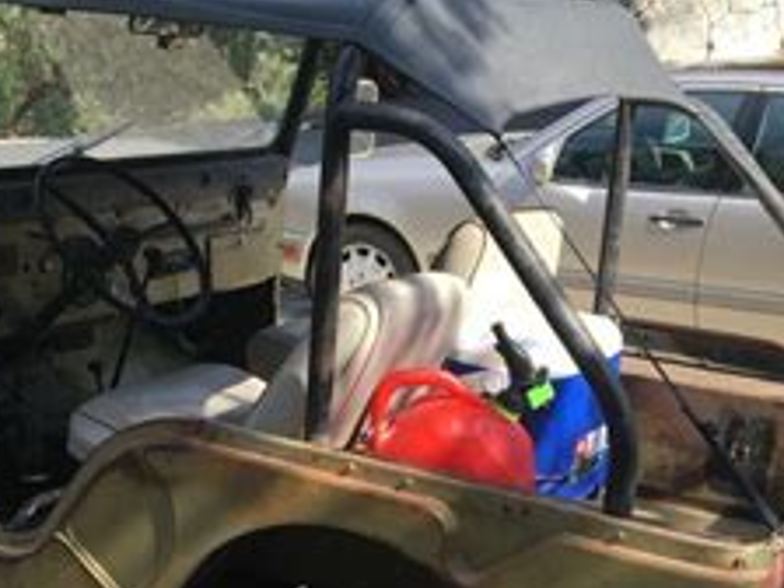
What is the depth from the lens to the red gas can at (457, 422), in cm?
300.2
